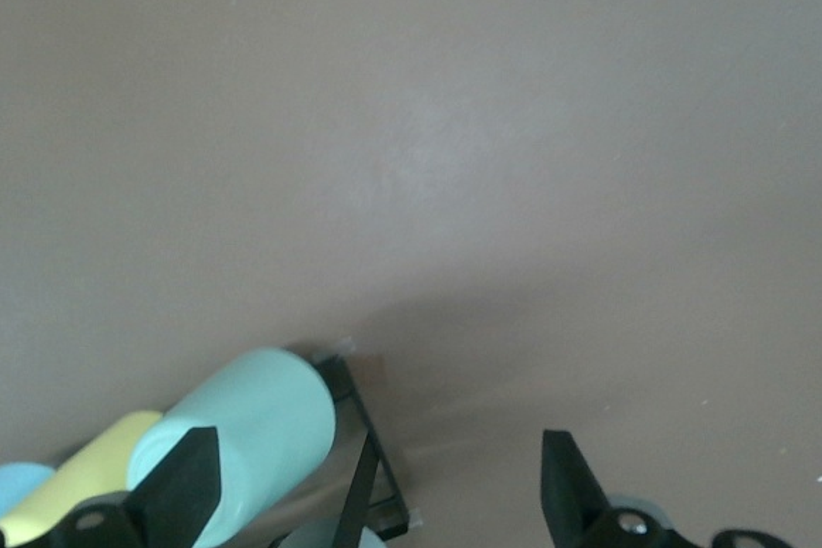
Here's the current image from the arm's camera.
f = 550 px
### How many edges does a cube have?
Twelve edges

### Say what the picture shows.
A robot gripper's dark jaws are seen over a plain surface, with some pastel rounded objects and a black frame at the lower left.

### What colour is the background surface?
The surface is a dull greyish brown.

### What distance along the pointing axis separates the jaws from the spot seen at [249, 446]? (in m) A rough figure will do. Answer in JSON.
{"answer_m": 0.07}

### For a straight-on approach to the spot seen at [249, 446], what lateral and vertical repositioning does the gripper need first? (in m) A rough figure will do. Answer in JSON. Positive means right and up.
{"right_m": -0.06, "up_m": -0.04}

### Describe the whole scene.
Most of the view is a plain, greyish-brown surface with a soft shine and a blurry shadow. At the lower left, smooth rounded objects in pale aqua, yellow and blue sit by a black frame. Dark gripper parts reach in from the bottom edge on both sides.

